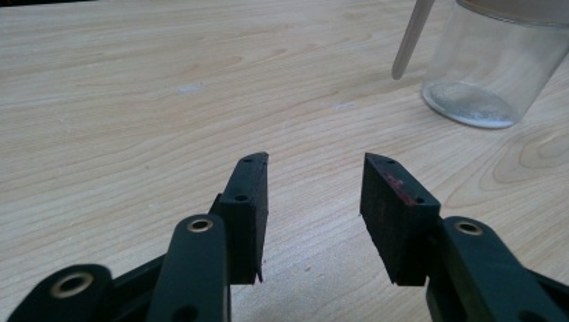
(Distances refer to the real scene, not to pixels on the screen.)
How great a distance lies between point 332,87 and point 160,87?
144mm

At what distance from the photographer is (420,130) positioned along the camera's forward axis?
21.9 cm

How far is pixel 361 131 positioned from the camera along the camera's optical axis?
0.214m

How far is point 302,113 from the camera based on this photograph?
0.227m

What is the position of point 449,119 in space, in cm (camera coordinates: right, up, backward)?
(12.9, 3.3, -23.1)

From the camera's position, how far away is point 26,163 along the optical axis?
0.177 m

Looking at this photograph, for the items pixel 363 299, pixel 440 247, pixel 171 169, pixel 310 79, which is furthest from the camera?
pixel 310 79

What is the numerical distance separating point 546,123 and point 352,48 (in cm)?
18.5

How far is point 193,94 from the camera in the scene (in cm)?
24.0

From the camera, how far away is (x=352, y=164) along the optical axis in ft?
0.618

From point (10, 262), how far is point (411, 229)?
16.6 cm

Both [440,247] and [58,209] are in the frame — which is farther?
[58,209]

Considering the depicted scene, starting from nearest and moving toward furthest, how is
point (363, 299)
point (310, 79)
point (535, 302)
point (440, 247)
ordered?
point (535, 302)
point (440, 247)
point (363, 299)
point (310, 79)

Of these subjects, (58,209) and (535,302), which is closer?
(535,302)

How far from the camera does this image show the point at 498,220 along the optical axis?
0.160 metres

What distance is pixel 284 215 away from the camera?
15.7cm

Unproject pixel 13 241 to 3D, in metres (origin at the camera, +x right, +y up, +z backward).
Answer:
(-0.126, -0.038, -0.139)

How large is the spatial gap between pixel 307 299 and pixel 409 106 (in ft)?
0.591

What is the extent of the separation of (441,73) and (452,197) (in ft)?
0.341

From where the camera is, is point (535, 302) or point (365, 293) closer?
point (535, 302)

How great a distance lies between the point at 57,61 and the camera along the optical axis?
0.885ft

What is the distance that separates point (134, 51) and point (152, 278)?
0.949ft

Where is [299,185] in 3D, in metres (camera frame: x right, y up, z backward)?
(0.009, -0.014, -0.173)
